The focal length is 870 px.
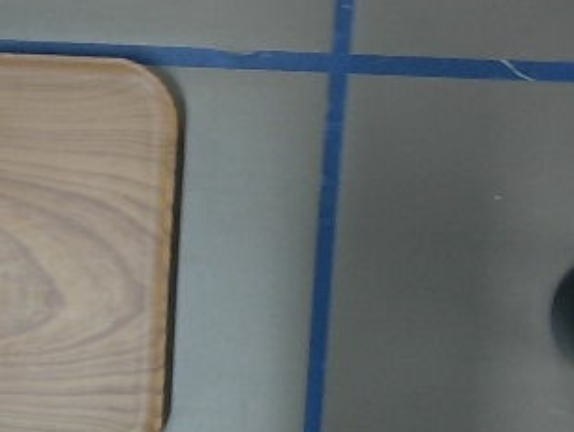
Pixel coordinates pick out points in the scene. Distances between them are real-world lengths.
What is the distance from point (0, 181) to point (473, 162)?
25.1 cm

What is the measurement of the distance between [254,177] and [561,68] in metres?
0.169

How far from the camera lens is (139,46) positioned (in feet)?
1.481

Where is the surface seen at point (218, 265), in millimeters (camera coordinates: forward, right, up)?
(468, -37, -27)

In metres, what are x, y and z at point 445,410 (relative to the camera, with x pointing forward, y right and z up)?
(0.483, 0.087, -0.107)

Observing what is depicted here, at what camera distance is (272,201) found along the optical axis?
1.523ft

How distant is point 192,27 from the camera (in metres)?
0.451

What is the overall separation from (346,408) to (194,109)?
183mm

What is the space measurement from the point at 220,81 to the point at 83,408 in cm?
19.4

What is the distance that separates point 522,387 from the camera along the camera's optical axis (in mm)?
482

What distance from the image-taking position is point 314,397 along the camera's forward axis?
48.0 centimetres

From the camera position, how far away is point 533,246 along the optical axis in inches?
18.57

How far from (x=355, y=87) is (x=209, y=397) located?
186mm

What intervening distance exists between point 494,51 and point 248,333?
197 millimetres

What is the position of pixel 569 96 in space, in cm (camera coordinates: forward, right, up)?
(46.1, 14.6, 6.2)

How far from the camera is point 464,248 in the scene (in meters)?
0.471

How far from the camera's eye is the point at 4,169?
1.500ft

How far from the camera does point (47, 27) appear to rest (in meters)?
0.449
